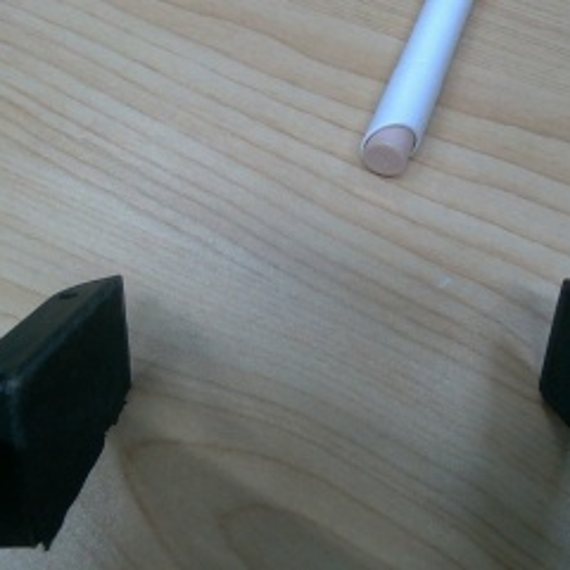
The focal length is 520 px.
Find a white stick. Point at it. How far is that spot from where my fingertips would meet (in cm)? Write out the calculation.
Where the fingertips would meet: pixel (324, 324), depth ~ 11.2 cm
White stick: pixel (395, 134), depth ~ 11.9 cm
Forward = object depth - fingertip depth = 11.9 - 11.2 = 0.7 cm
Right of the fingertips ~ 1.7 cm
Down from the fingertips ~ -4.3 cm
Total distance = sqrt(forward**2 + right**2 + down**2) = sqrt(0.7**2 + 1.7**2 + (-4.3)**2) = 4.7 cm
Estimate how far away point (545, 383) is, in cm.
10.1
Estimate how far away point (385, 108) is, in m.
0.123
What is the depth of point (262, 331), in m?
0.107
